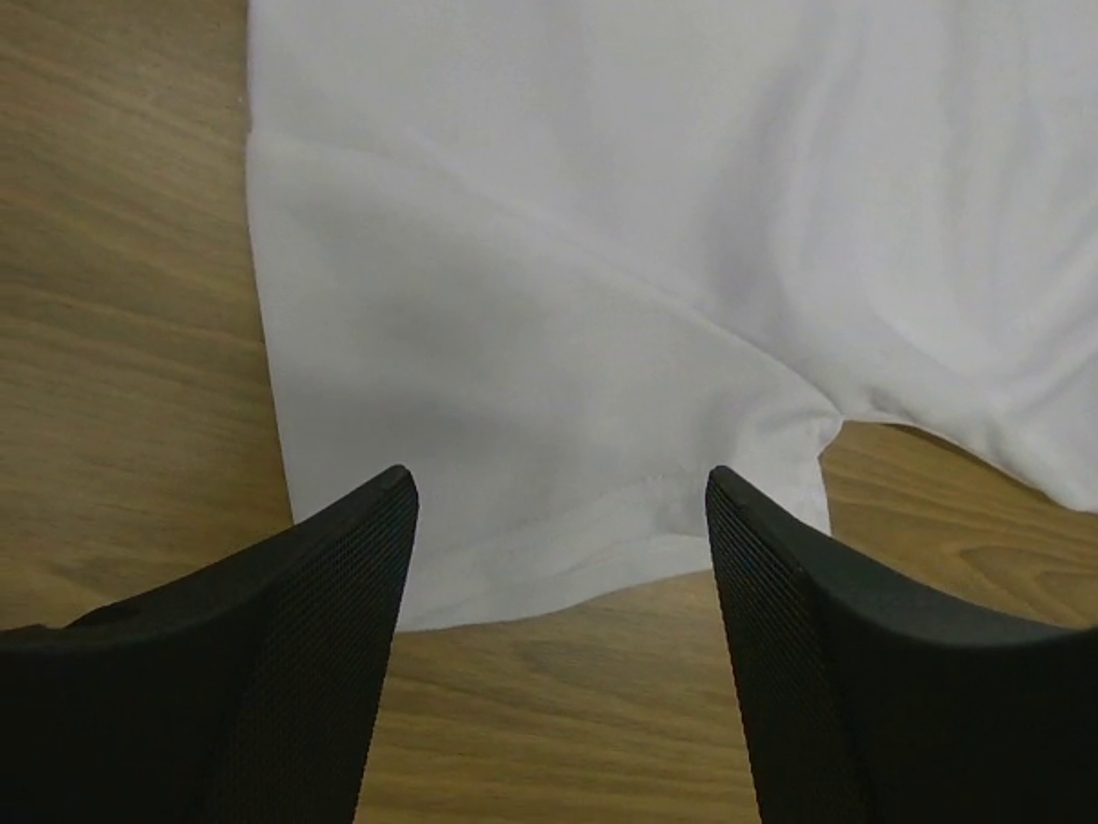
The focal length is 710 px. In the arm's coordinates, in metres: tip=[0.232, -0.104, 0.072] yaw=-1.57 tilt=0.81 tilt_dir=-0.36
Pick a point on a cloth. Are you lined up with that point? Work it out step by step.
Cloth: pixel (611, 222)
Where the gripper would land if lowered straight down: (493, 437)
Offset right in the picture ~ 0.035 m
Offset up in the picture ~ 0.061 m
Picture right, in the arm's axes = (cos(yaw), sin(yaw)) = (cos(-1.57), sin(-1.57)) = (0.001, -1.000)
Picture up, in the arm's axes = (-sin(yaw), cos(yaw)) = (1.000, 0.001)
Move = offset right * picture right + offset up * picture up = 0.035 * (0.001, -1.000) + 0.061 * (1.000, 0.001) = (0.061, -0.035) m
Target = tip + move = (0.232, -0.104) + (0.061, -0.035) = (0.293, -0.139) m
Length of the move = sqrt(0.061**2 + (-0.035)**2) = 0.070 m
Lined up (within 0.02 m)? 0.070 >= 0.02, so no
